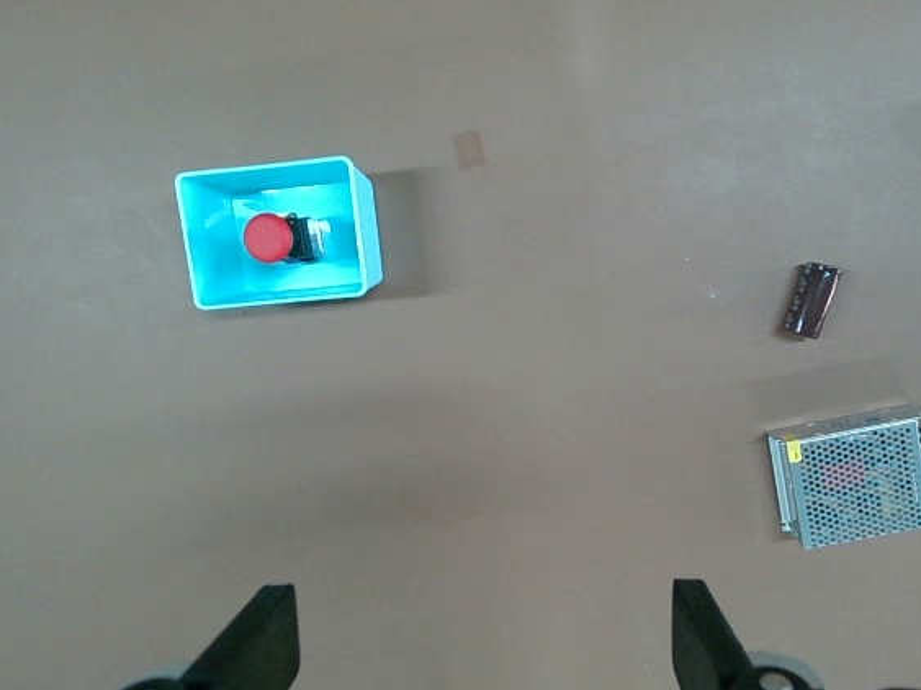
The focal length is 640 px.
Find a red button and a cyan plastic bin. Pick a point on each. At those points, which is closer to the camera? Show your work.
Red button: at (267, 234), depth ≈ 48.7 cm
Cyan plastic bin: at (324, 190), depth ≈ 55.7 cm
Comparison: 48.7 < 55.7
Closer: red button
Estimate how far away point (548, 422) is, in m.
0.577
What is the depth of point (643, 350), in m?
0.563
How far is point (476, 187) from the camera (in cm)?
55.0
